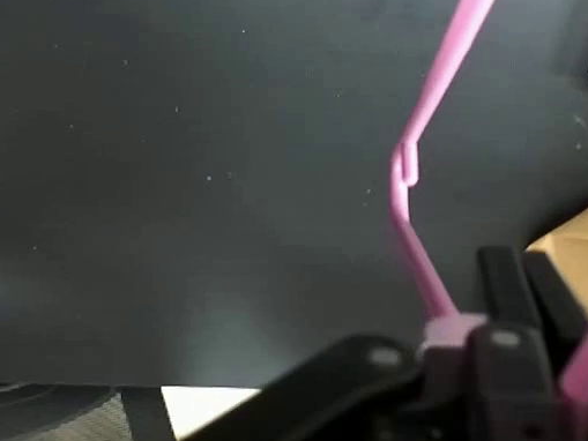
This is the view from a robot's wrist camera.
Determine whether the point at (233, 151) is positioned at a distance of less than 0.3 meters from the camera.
no

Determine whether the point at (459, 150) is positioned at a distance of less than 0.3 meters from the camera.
no

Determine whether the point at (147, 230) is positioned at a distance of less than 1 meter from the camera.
yes

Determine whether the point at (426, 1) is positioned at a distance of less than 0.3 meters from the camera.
no

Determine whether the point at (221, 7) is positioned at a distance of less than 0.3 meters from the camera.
no

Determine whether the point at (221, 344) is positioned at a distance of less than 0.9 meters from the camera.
yes

